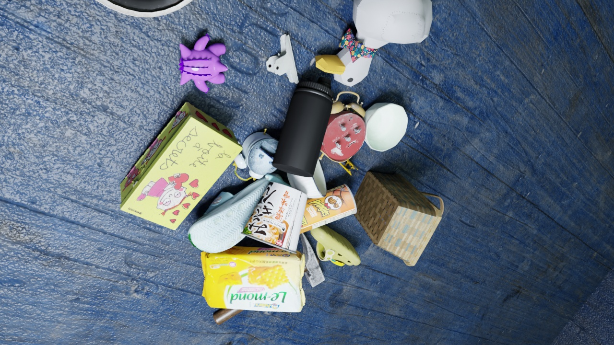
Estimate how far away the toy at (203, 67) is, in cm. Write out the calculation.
Edges: (205, 34), (205, 92)
Real size across the line of sight ≈ 10.4 cm
Size in the image = 92 - 34 = 58 px
Focal length ≈ 440 px
Distance from the camera = focal length · real size / size in the image = 440 · 10.4 / 58 = 78.9 cm
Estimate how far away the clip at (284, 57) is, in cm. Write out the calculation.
Edges: (284, 34), (295, 83)
Real size across the line of sight ≈ 10.0 cm
Size in the image = √((295 - 284)² + (83 - 34)²) = 50 px
Distance from the camera = focal length · real size / size in the image = 440 · 10.0 / 50 = 88.0 cm
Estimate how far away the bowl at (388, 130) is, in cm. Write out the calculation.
Edges: (384, 102), (384, 151)
Real size across the line of sight ≈ 11.5 cm
Size in the image = 151 - 102 = 49 px
Distance from the camera = focal length · real size / size in the image = 440 · 11.5 / 49 = 103.3 cm
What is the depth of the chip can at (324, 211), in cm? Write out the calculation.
Edges: (302, 219), (354, 199)
Real size across the line of sight ≈ 13.0 cm
Size in the image = √((354 - 302)² + (219 - 199)²) = 56 px
Distance from the camera = focal length · real size / size in the image = 440 · 13.0 / 56 = 102.1 cm
